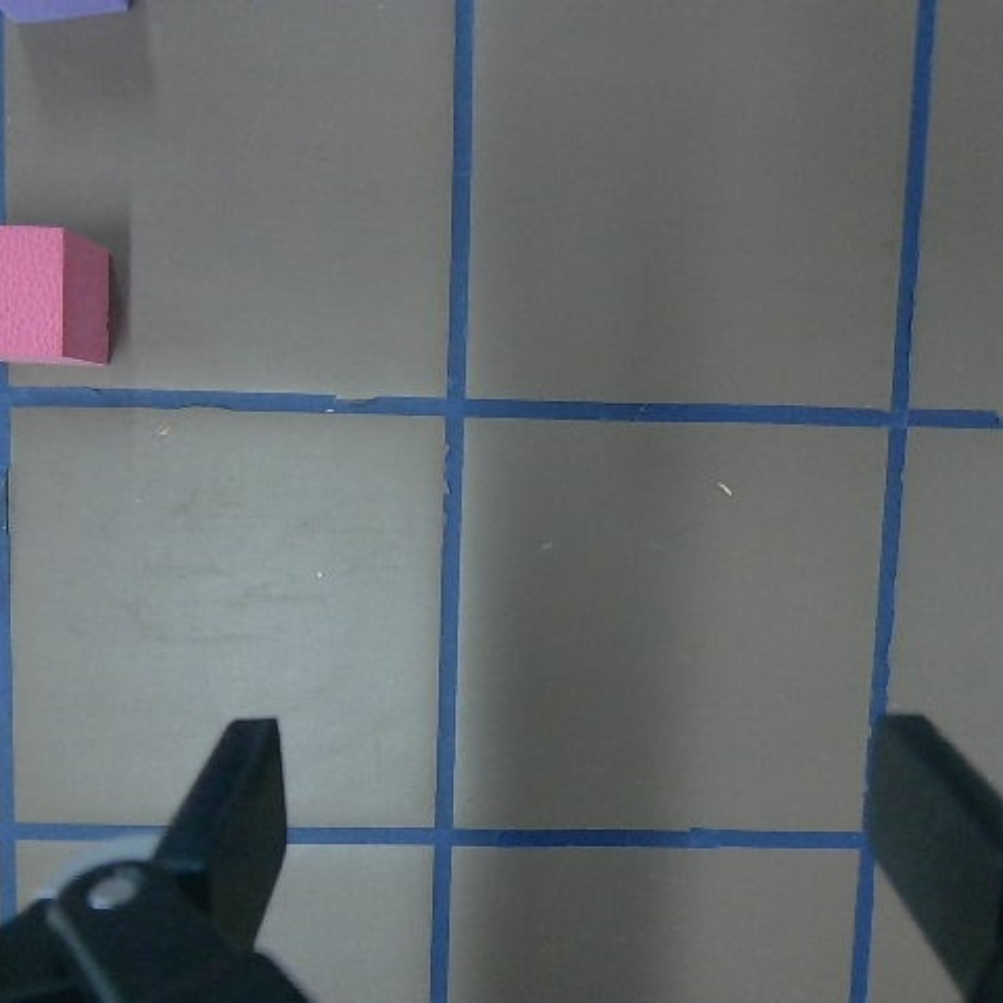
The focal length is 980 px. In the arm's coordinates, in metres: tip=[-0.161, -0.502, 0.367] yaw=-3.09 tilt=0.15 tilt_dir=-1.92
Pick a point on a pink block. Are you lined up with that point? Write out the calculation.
Pink block: at (19, 291)
Spot straight below the gripper: (502, 521)
Offset right in the image ≈ -0.223 m
Offset up in the image ≈ 0.116 m
Image right, in the arm's axes = (cos(yaw), sin(yaw)) = (cos(-3.09), sin(-3.09)) = (-0.999, -0.052)
Image up, in the arm's axes = (-sin(yaw), cos(yaw)) = (0.052, -0.999)
Move = offset right × image right + offset up × image up = -0.223 × (-0.999, -0.052) + 0.116 × (0.052, -0.999) = (0.229, -0.104) m
Target = tip + move = (-0.161, -0.502) + (0.229, -0.104) = (0.068, -0.606) m
Distance to move = √(0.229² + (-0.104)²) = 0.252 m
Lined up (within 0.02 m)? 0.252 ≥ 0.02, so no
